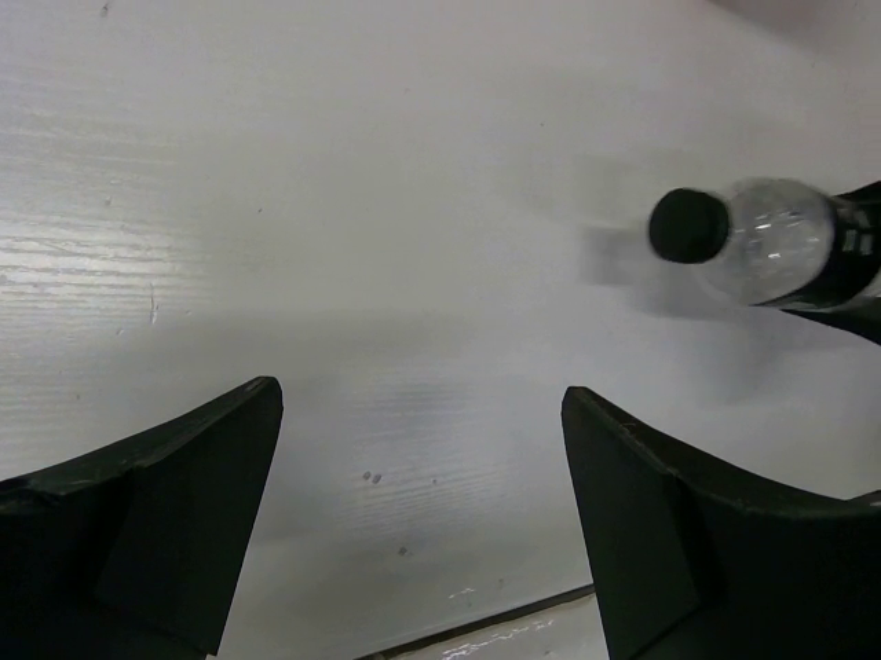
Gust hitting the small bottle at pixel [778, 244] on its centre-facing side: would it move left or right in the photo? right
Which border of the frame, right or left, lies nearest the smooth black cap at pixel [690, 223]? right
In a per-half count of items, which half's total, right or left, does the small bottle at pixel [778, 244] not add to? left
